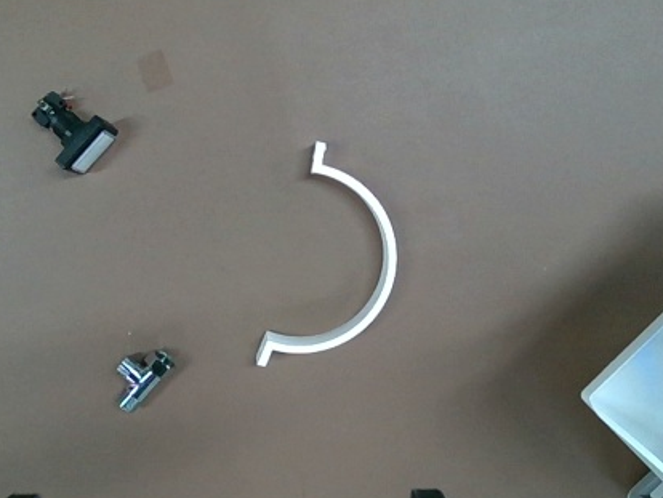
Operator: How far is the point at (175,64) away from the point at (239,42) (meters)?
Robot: 0.056
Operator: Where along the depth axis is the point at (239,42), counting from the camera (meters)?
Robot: 0.508
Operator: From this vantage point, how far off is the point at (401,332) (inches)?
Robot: 21.6
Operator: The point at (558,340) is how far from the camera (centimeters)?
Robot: 56.6
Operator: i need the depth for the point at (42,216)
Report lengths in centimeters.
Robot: 50.3
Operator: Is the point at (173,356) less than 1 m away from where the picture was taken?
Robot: yep
